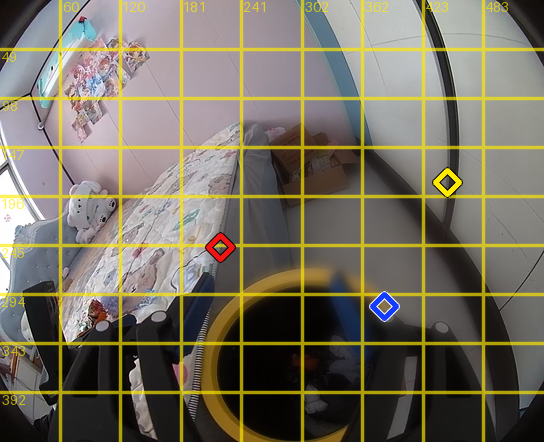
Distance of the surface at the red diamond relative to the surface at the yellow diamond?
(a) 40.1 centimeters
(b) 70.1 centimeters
b

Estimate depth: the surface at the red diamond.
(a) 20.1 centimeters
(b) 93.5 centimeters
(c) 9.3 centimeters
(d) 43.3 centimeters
d

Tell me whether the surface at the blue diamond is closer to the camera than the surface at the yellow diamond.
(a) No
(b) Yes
b

